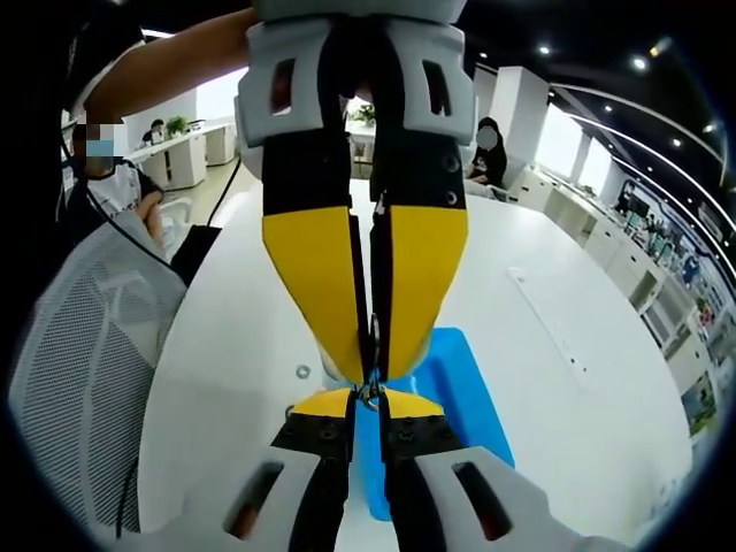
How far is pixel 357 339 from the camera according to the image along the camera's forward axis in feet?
0.198

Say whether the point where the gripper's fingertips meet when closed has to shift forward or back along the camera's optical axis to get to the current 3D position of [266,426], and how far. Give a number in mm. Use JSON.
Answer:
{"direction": "forward", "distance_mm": 58}

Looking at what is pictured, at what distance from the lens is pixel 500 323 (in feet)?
1.081

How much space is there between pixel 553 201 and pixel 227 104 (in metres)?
5.292

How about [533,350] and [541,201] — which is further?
[541,201]

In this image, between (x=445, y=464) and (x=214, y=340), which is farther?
(x=214, y=340)

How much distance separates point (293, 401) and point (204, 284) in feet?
0.748

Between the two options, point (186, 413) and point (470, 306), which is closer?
point (186, 413)

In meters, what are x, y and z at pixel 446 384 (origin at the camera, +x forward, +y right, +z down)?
(0.240, 0.083, 0.113)

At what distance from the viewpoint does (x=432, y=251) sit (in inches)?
2.27

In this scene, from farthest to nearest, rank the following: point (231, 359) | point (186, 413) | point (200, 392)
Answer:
1. point (231, 359)
2. point (200, 392)
3. point (186, 413)

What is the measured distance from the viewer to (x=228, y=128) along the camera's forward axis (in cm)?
285.2

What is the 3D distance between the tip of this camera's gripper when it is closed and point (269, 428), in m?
0.136

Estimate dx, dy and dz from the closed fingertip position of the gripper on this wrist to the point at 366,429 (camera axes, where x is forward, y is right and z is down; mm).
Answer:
(67, -8, 74)

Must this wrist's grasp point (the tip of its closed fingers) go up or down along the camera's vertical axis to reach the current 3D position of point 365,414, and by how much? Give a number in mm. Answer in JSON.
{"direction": "down", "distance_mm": 63}

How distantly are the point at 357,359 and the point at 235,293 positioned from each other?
30.3 centimetres

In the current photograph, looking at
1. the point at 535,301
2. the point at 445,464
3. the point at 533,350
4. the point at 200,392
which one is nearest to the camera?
the point at 445,464

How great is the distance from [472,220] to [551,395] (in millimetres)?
495

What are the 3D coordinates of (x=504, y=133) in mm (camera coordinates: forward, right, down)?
(3029, 2207, -2427)

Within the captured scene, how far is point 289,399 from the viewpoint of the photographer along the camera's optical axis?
0.209 metres

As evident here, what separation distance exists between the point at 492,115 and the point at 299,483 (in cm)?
483.1

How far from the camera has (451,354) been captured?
0.247 meters

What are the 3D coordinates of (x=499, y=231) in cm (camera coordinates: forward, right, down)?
(59.1, 35.3, -13.5)

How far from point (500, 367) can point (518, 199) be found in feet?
12.061

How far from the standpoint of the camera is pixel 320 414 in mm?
80

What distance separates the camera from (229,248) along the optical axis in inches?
14.82

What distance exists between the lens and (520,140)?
3.036 m
